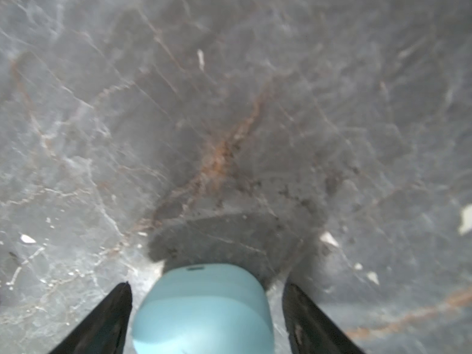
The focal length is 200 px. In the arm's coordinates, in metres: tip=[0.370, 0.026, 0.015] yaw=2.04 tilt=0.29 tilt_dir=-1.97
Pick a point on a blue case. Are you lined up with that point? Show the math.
Blue case: pixel (202, 309)
Going straight down, the gripper lands at: (211, 293)
Error right in the picture ~ -0.001 m
Error up in the picture ~ 0.009 m (measured in the arm's xy plane; from this camera angle, the point appears below the landing spot)
Picture right, in the arm's axes = (cos(yaw), sin(yaw)) = (cos(2.04), sin(2.04)) = (-0.452, 0.892)
Picture up, in the arm's axes = (-sin(yaw), cos(yaw)) = (-0.892, -0.452)
Move = error right * picture right + error up * picture up = -0.001 * (-0.452, 0.892) + 0.009 * (-0.892, -0.452) = (-0.008, -0.005) m
Target = tip + move = (0.370, 0.026) + (-0.008, -0.005) = (0.362, 0.021) m
Distance to move = sqrt((-0.008)**2 + (-0.005)**2) = 0.009 m
Lined up (within 0.02 m)? 0.009 < 0.02, so yes
